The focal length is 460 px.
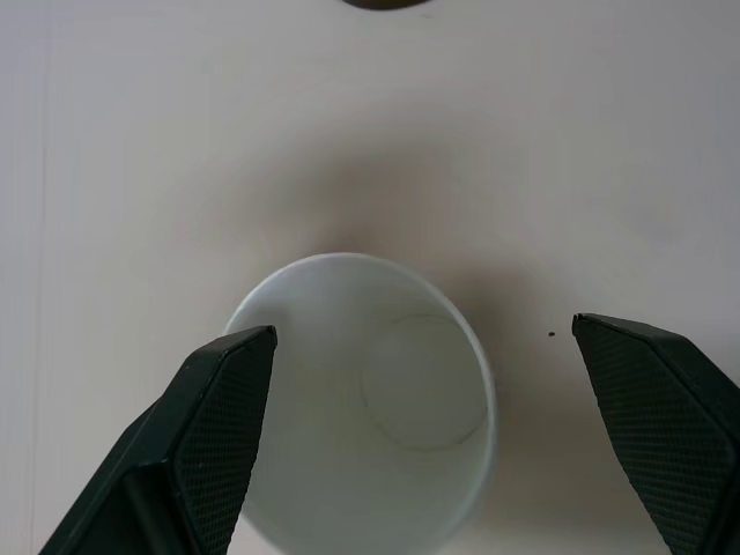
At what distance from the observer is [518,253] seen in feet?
0.563

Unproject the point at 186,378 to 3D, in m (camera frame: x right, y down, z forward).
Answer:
(-0.029, 0.016, 0.072)

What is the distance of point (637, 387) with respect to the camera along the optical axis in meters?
0.079

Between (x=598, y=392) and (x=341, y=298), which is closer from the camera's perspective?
(x=598, y=392)

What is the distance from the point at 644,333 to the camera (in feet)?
0.257

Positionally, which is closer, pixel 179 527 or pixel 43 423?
pixel 179 527

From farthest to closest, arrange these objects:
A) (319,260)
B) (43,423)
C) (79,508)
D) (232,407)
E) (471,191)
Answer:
(43,423)
(471,191)
(319,260)
(232,407)
(79,508)

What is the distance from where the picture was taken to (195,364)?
7.5cm

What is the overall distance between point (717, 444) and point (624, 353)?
0.079ft

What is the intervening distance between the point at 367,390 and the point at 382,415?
11mm

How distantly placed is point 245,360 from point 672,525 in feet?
0.247

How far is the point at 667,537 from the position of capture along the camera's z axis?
7.2cm

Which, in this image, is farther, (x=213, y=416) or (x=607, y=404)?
(x=607, y=404)

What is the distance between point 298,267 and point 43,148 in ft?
0.888

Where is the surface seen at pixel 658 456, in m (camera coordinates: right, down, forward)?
(0.047, 0.029, 0.073)

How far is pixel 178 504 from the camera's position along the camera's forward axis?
60mm

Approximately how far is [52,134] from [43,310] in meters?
0.110

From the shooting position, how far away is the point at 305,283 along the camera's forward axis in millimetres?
111

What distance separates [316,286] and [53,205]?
0.248 m

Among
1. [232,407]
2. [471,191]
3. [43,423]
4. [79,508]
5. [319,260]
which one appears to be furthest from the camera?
[43,423]

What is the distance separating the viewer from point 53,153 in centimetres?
28.0

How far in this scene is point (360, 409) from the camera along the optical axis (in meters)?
0.153

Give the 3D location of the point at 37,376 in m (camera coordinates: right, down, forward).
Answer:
(-0.203, 0.059, 0.274)
